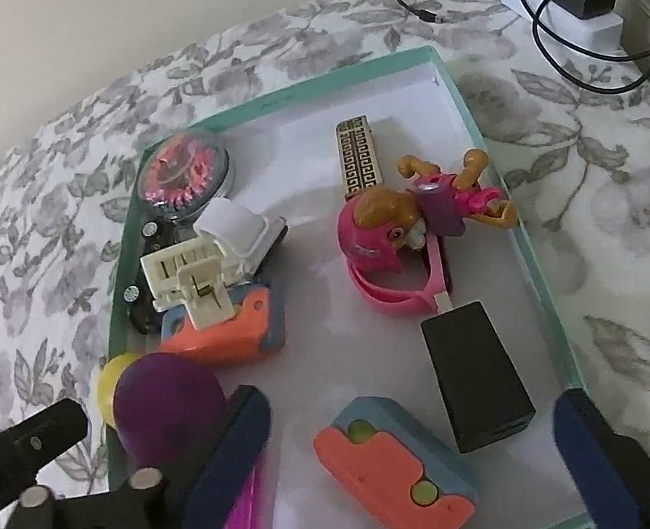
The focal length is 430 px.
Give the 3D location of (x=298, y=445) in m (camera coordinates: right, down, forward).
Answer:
(-0.016, 0.087, 0.198)

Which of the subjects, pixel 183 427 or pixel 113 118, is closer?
pixel 183 427

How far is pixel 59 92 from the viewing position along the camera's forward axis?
0.528m

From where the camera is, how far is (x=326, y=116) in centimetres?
30.4

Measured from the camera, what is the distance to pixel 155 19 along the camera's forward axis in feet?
1.513

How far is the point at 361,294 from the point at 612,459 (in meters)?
0.152

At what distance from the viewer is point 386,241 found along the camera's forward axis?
0.626ft

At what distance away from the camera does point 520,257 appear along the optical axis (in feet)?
0.671

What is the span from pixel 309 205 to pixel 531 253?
140mm

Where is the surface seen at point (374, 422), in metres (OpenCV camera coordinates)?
(0.019, 0.067, 0.173)

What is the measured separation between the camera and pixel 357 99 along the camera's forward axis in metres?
0.303

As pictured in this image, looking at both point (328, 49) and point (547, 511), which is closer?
point (547, 511)

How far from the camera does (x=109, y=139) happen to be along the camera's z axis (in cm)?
40.6

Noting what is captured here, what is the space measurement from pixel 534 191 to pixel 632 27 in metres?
0.256

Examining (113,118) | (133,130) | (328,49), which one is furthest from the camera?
(113,118)

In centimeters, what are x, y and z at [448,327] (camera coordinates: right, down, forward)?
(4.8, 2.5, 16.2)

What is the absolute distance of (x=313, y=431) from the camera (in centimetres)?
19.9

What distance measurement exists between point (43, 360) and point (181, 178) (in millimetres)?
191

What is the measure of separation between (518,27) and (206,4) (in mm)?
368

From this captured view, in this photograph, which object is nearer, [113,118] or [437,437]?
[437,437]

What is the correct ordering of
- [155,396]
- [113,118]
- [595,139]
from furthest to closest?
[113,118]
[595,139]
[155,396]

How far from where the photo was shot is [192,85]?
0.394m

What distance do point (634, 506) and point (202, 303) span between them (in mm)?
197
